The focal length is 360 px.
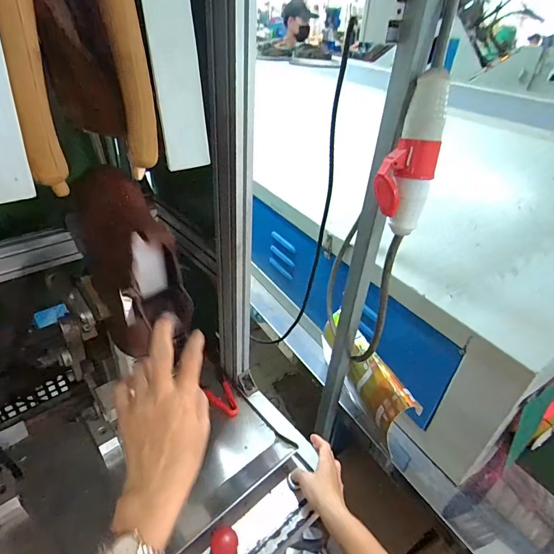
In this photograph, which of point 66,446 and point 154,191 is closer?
point 66,446

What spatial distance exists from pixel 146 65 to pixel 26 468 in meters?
0.700

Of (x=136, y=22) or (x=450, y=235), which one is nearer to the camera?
(x=136, y=22)

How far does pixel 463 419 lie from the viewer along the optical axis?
0.684 m

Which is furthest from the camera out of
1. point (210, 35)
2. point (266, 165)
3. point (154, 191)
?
point (266, 165)

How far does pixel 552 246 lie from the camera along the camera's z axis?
1.899 feet

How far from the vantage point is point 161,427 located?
0.320 metres

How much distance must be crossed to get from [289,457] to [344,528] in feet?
0.549

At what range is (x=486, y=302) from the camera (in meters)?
0.629

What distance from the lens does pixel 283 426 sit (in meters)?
0.694

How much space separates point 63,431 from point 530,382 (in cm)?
80.7

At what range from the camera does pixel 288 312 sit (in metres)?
1.153

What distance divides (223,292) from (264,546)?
0.395 meters

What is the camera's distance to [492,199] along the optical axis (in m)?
0.699

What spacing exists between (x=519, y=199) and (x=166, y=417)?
2.238 feet

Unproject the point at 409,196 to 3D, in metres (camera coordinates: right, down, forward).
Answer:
(0.173, -0.106, 0.477)

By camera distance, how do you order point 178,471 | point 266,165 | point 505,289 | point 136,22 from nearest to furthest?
point 136,22, point 178,471, point 505,289, point 266,165

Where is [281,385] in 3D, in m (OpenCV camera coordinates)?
(0.022, 0.557, 1.865)

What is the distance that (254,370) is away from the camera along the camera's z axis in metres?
1.909

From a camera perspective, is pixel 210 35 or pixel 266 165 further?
pixel 266 165

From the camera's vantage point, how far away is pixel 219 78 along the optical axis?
45.3cm

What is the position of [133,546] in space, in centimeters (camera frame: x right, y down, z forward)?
(-10.9, 20.5, 27.8)
